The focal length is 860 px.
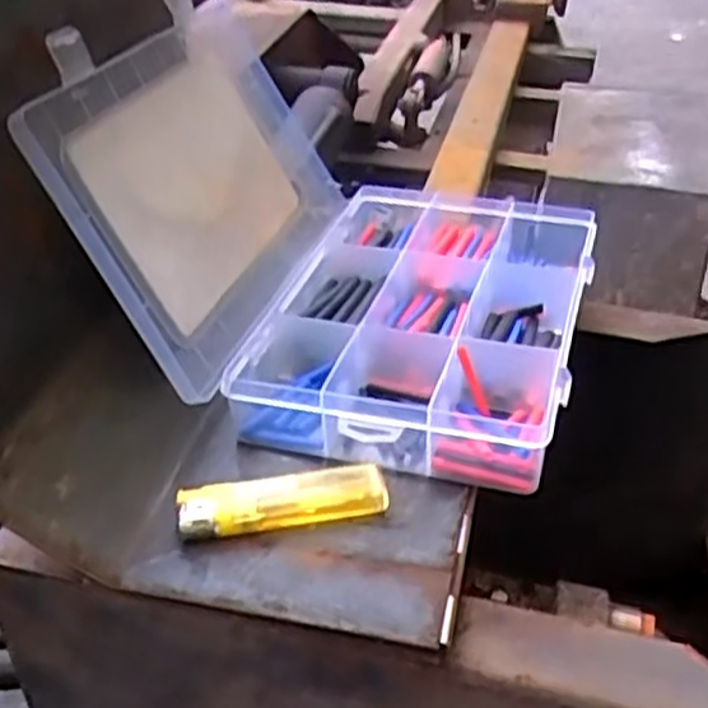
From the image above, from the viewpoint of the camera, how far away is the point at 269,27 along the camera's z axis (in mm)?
1613

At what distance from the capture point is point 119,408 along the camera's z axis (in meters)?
0.36

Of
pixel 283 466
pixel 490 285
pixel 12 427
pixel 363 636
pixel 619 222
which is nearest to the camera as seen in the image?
pixel 363 636

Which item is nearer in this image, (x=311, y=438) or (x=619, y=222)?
(x=311, y=438)

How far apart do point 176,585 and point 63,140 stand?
0.17 meters

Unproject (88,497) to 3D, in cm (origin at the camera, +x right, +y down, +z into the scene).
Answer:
(-10.1, 5.4, 32.4)

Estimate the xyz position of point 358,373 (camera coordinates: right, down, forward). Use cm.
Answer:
(0.2, 0.9, 39.2)

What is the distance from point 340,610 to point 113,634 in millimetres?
93

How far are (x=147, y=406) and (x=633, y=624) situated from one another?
0.26 metres

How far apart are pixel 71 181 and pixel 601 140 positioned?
1470 mm

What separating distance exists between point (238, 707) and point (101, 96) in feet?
0.84

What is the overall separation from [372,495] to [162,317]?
0.12 meters

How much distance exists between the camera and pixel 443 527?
32.6cm

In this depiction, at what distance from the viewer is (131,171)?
0.37 m

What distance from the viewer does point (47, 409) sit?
0.34 metres

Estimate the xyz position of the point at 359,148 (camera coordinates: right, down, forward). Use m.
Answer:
(0.010, -0.371, 1.566)

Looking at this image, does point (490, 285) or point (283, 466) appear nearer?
point (283, 466)

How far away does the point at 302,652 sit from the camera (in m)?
0.30

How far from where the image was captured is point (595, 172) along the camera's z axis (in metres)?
1.54

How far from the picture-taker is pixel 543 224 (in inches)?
19.27

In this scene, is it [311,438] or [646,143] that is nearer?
[311,438]

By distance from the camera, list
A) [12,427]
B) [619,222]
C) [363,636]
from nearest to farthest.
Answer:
1. [363,636]
2. [12,427]
3. [619,222]

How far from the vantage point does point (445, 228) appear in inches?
19.13
